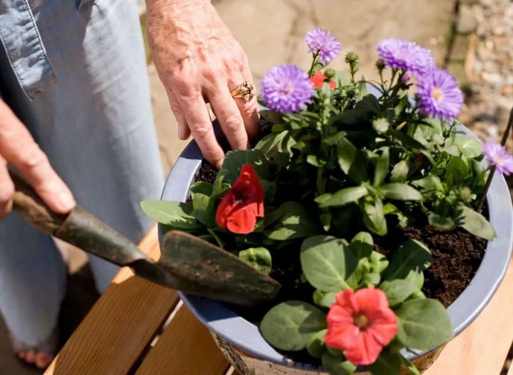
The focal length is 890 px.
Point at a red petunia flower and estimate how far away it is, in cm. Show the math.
Position in the image: (360, 325)
Edge pixels: (353, 362), (369, 287)
Size in pixels = √((369 - 353)² + (362 - 287)²) = 77 px
Real size ≈ 6.1 cm
Depth = focal length · real size / size in pixels = 890 · 6.1 / 77 = 70.5 cm
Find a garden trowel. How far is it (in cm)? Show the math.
Position in the image: (173, 260)
Edge pixels: (13, 205), (274, 295)
Size in pixels = √((274 - 13)² + (295 - 205)²) = 276 px
Real size ≈ 22.6 cm
Depth = focal length · real size / size in pixels = 890 · 22.6 / 276 = 72.9 cm
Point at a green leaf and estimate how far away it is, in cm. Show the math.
Position in the image: (292, 325)
Edge pixels: (261, 332), (325, 316)
Size in pixels = √((325 - 261)² + (332 - 316)²) = 66 px
Real size ≈ 5.5 cm
Depth = focal length · real size / size in pixels = 890 · 5.5 / 66 = 74.2 cm
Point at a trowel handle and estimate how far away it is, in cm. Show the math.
Position in the image: (75, 227)
Edge pixels: (14, 195), (152, 261)
Size in pixels = √((152 - 14)² + (261 - 195)²) = 153 px
Real size ≈ 12.0 cm
Depth = focal length · real size / size in pixels = 890 · 12.0 / 153 = 69.8 cm
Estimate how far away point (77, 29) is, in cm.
98.0
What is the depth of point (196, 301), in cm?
78.0
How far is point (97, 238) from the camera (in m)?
0.697
